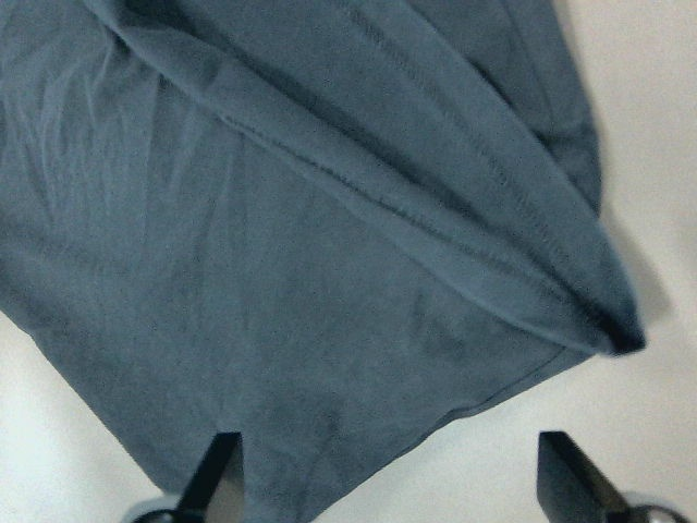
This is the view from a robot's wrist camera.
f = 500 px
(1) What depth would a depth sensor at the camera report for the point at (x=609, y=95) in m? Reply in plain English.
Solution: Its depth is about 0.194 meters.
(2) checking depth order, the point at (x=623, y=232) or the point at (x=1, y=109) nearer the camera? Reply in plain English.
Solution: That's the point at (x=623, y=232).
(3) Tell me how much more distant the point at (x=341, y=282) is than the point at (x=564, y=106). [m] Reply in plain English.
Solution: 0.055 meters farther.
